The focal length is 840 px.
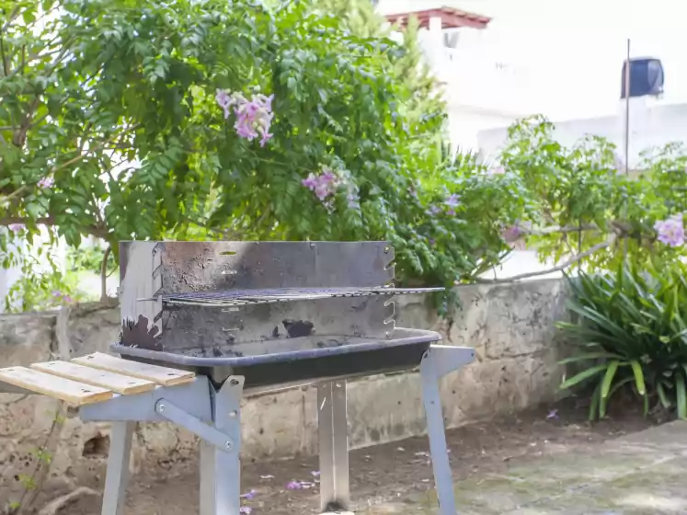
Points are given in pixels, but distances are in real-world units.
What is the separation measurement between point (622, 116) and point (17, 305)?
735 centimetres

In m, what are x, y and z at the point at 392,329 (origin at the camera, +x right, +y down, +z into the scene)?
(0.15, 0.23, 2.62)

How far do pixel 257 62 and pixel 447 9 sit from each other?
9.98 meters

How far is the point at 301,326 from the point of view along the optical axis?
2.47 metres

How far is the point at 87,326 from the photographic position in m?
3.35

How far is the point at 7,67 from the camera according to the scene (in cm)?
314

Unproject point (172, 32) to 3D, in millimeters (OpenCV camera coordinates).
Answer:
(-625, -822, 3081)

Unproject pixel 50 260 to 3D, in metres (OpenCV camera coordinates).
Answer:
(-1.28, 0.01, 3.68)

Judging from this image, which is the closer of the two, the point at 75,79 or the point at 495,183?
the point at 75,79

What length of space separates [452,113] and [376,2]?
6.58 ft

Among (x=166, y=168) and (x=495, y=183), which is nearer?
(x=166, y=168)

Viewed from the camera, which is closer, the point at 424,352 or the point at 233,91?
the point at 424,352

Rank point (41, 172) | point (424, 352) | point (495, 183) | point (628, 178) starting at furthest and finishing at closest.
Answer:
point (628, 178) > point (495, 183) > point (41, 172) > point (424, 352)

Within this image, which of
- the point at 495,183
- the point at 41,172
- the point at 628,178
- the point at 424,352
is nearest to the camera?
the point at 424,352

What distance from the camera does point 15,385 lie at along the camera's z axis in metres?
2.10

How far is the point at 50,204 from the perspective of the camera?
3.04 meters

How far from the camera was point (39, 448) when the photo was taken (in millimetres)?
3185

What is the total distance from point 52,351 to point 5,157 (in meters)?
0.77

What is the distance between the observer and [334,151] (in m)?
3.65

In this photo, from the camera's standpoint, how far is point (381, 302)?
2.62 m

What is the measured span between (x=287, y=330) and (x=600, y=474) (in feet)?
5.81

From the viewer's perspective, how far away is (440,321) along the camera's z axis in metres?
4.47

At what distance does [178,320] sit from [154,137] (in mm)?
1237
